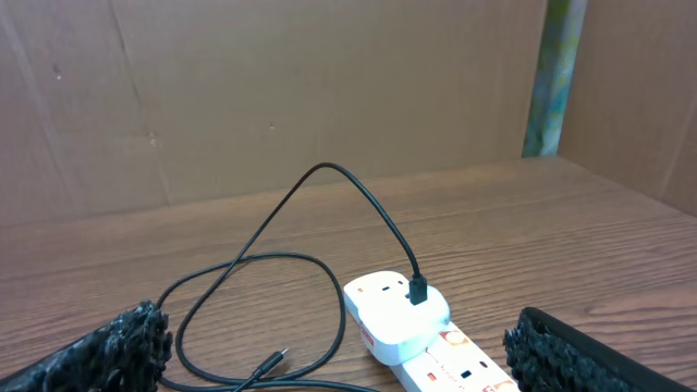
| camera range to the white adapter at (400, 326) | 10.4 inches |
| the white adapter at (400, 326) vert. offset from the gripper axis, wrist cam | 5.0 inches down |
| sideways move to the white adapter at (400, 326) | 1.6 inches right |
